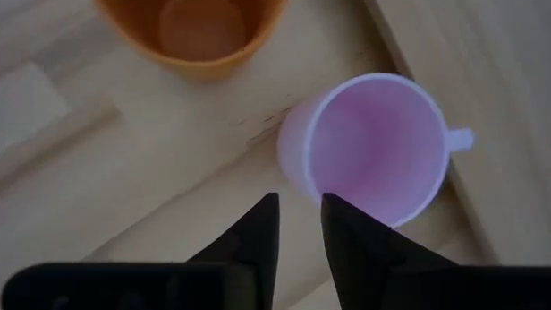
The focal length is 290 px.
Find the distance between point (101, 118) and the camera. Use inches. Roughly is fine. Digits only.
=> 8
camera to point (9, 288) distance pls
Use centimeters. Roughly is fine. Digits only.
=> 4
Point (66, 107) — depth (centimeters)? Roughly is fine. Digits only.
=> 21
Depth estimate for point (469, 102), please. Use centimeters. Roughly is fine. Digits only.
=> 23
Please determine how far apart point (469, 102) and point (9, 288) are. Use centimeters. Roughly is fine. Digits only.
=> 27
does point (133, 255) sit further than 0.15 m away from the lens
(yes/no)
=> yes
